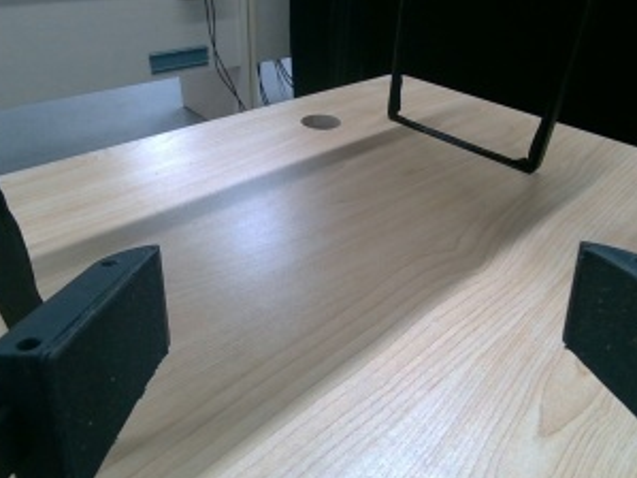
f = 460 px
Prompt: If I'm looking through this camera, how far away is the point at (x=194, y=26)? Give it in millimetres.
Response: About 1752mm.

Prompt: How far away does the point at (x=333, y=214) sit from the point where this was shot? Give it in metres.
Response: About 0.519m.

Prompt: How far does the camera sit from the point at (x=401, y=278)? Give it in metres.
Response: About 0.426m.

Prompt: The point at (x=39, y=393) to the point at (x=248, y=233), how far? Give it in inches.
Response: About 16.5in.

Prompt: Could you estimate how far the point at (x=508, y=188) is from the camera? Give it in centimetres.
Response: About 58.6cm.

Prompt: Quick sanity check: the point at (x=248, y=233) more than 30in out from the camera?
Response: No.

